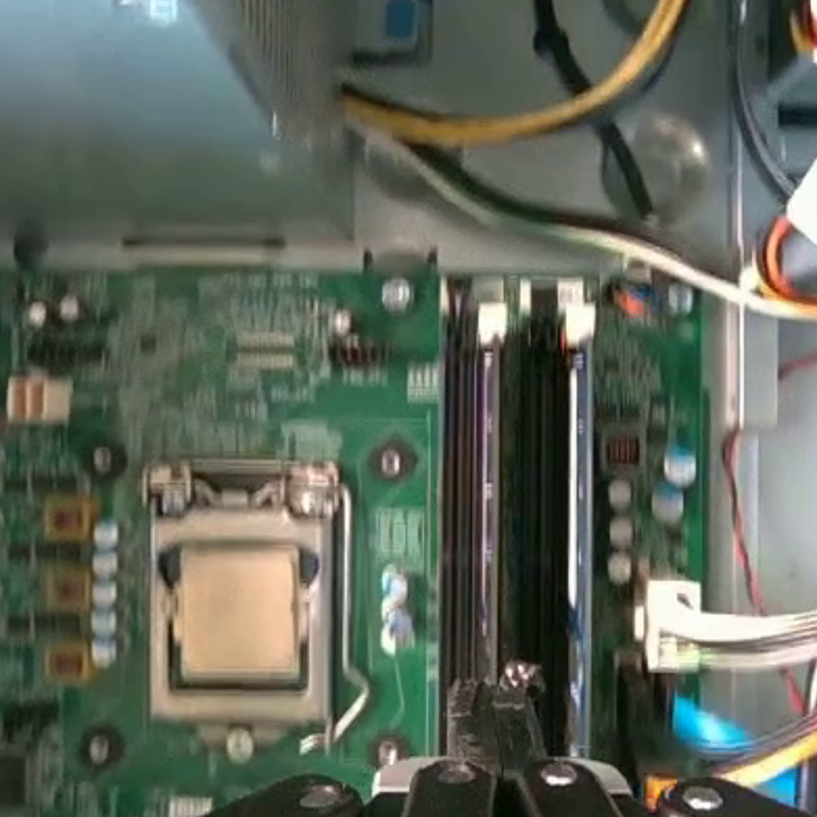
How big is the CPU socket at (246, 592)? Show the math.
True span ≈ 6.7 cm
Opposite edges: (246, 462), (246, 724)
Apparent span = 724 - 462 = 262 px
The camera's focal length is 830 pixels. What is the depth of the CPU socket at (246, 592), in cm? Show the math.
Distance = focal length * true span / apparent span = 830 * 6.7 / 262 = 21.2 cm
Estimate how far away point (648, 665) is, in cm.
19.3
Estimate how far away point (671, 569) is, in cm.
21.0
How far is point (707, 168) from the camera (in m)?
0.225
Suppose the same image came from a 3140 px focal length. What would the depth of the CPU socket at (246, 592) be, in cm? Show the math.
Distance = focal length * true span / apparent span = 3140 * 6.7 / 262 = 80.3 cm
